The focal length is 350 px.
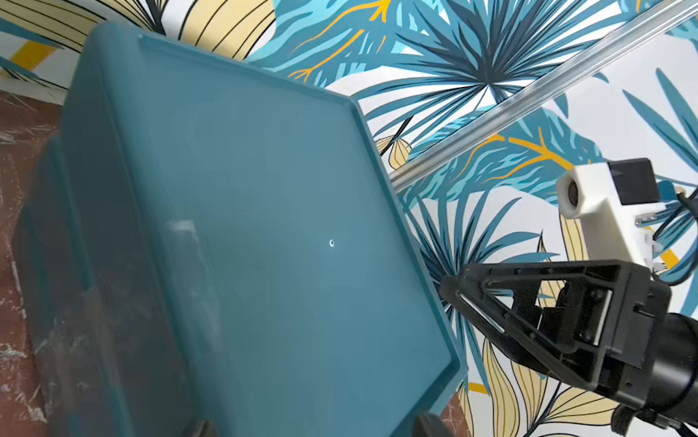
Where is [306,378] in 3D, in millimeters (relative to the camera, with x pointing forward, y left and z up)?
(138, 18, -61)

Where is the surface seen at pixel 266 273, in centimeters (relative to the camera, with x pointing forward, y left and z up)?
(14.3, 3.5, -2.2)

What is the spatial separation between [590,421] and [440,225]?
409 mm

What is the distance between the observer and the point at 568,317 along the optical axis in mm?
206

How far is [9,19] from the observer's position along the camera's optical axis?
269 mm

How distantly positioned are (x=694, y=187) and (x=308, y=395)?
0.697m

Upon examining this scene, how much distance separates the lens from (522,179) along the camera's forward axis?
713 mm

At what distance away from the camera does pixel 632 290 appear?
194 mm

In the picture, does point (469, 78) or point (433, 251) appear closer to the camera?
point (469, 78)

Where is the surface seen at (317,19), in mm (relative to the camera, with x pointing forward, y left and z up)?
(391, 38, 205)

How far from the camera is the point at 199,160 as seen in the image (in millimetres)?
137

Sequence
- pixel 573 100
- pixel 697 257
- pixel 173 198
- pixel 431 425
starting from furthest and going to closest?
pixel 573 100, pixel 697 257, pixel 173 198, pixel 431 425

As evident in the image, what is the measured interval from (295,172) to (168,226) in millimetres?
82

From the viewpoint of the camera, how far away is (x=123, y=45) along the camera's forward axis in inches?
5.08

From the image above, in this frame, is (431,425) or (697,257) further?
(697,257)

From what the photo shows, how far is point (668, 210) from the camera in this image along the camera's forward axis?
0.591m

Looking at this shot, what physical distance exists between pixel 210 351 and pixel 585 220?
0.886 ft

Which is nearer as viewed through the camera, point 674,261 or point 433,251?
point 674,261

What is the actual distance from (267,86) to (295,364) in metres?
0.138

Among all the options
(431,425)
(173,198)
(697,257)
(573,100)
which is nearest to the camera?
(431,425)

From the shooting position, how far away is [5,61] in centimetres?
29.5

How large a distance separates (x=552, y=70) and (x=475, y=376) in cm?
56.4

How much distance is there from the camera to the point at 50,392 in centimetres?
21.3
